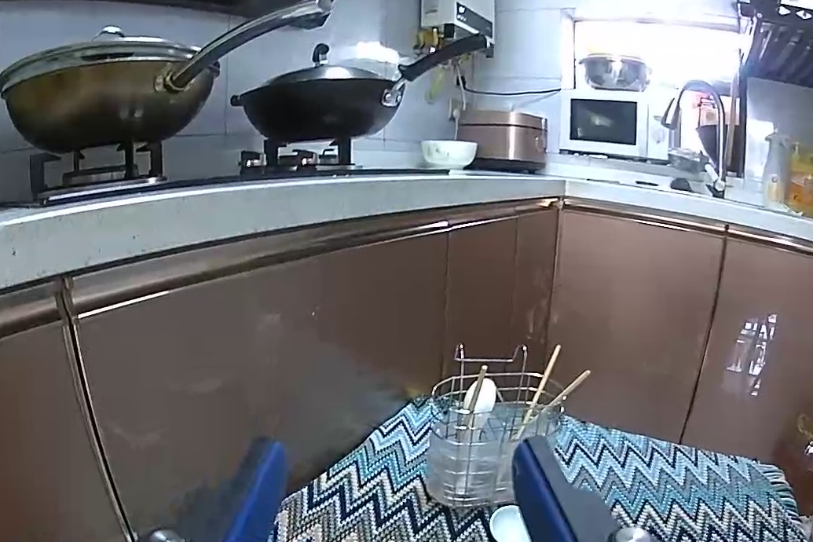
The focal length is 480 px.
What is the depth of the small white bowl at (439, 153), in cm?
151.2
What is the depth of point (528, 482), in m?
0.107
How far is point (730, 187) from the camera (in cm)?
135.0
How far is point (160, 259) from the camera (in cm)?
35.8
